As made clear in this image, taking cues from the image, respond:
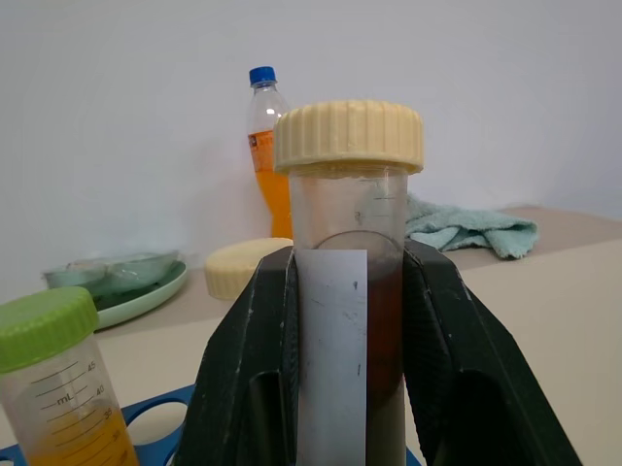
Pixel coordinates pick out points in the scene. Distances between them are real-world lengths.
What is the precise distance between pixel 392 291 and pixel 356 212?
1.8 cm

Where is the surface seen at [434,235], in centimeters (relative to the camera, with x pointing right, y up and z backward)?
(15.6, -0.5, -46.0)

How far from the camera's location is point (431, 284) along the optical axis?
0.071 metres

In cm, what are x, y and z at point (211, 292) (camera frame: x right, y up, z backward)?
(-3.2, -2.1, -13.1)

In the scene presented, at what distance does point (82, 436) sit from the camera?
0.388 ft

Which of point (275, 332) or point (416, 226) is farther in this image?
point (416, 226)

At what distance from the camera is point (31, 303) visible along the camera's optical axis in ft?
0.396

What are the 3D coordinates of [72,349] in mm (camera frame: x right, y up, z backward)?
(-69, -35, -113)

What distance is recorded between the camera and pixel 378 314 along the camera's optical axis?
0.076 m

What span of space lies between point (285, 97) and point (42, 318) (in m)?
0.474

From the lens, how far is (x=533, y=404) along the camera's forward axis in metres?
0.056

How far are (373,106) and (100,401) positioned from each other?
121 mm

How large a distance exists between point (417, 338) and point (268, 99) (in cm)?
43.1

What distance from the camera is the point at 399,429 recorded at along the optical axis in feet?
0.275

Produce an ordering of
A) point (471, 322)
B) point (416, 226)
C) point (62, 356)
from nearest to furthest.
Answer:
point (471, 322)
point (62, 356)
point (416, 226)

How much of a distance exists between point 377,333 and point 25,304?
0.367 ft

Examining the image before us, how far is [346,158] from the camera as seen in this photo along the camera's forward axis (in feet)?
0.230

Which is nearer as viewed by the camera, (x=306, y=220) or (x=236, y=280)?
(x=306, y=220)

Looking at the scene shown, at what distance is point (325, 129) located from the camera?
70 mm

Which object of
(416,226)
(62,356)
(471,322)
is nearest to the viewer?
(471,322)

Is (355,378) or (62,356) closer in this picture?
(355,378)

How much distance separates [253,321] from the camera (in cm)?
6.6

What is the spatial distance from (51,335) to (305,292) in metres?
0.080
